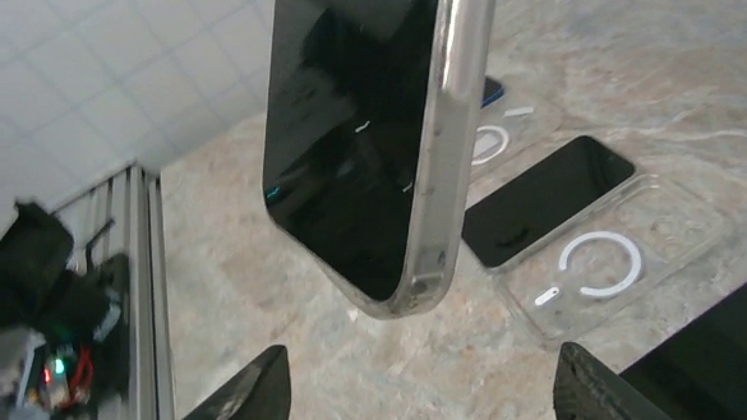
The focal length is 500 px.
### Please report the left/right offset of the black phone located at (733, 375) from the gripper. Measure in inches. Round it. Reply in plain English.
Relative to the jaws, the side-to-side position of the black phone located at (733, 375) is 7 in to the right.

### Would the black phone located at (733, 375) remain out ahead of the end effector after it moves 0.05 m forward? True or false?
True

